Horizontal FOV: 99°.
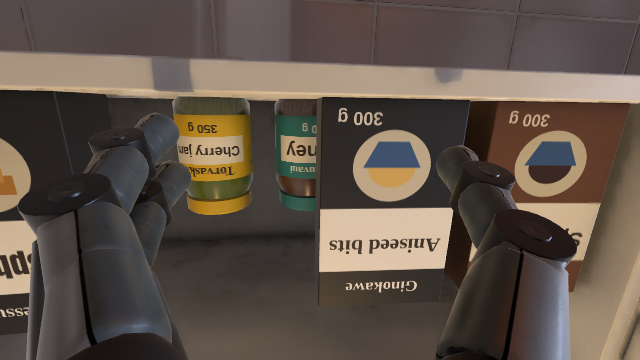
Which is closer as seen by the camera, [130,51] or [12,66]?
[12,66]

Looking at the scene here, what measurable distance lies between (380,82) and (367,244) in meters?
0.117

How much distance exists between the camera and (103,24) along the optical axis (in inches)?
15.40

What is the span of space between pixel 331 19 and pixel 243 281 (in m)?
0.415

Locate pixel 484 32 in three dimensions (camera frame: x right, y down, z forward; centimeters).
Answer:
(28.1, -25.2, 46.7)

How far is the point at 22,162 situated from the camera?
0.523ft

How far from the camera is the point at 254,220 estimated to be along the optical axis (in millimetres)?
493

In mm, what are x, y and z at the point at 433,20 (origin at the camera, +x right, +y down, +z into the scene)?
(187, -263, 451)

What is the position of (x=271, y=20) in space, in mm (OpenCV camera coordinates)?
(-74, -245, 419)

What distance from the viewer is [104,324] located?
0.131 ft

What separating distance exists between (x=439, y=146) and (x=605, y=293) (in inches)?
7.86

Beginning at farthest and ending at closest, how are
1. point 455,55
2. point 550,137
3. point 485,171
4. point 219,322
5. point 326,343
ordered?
point 455,55 → point 219,322 → point 326,343 → point 550,137 → point 485,171

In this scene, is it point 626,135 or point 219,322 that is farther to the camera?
point 219,322

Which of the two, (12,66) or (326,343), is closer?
(12,66)

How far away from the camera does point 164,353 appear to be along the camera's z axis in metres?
0.040

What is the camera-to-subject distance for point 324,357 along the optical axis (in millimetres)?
267

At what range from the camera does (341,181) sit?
7.48 inches

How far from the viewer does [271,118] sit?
1.477 feet

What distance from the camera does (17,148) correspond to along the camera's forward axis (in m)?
0.157

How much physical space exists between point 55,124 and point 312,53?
0.359 metres

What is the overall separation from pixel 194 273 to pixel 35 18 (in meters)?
0.418

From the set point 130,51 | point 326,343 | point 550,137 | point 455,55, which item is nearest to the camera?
point 550,137

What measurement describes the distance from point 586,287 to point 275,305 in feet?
1.020
